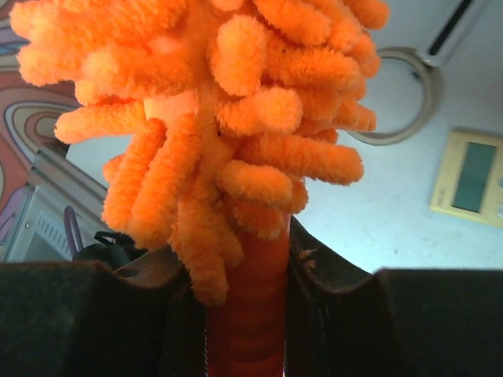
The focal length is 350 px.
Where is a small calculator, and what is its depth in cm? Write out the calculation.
Location: (483, 181)
Edges: (479, 221), (493, 136)
Size in the image = √((493 - 479)² + (221 - 136)²) = 86 px
Actual size ≈ 7.5 cm
Distance = focal length · actual size / size in the image = 350 · 7.5 / 86 = 30.5 cm
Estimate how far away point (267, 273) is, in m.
0.091
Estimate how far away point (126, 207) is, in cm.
6.9
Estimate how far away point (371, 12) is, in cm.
9.1
